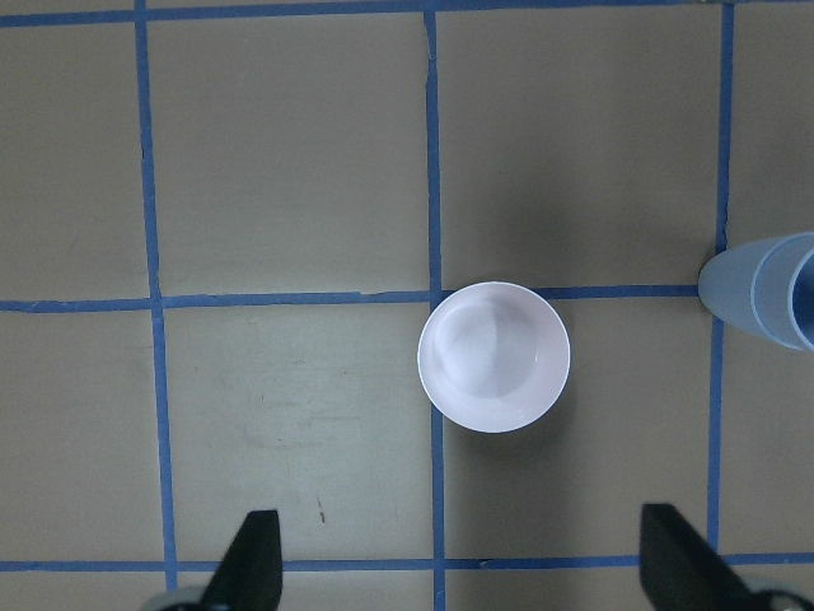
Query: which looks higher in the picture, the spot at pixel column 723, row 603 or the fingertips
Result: The fingertips.
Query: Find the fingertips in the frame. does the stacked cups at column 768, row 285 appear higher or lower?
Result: Higher.
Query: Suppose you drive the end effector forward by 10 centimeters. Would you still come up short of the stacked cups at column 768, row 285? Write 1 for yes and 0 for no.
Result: 1
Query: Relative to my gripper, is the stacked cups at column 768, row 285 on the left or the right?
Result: Right.
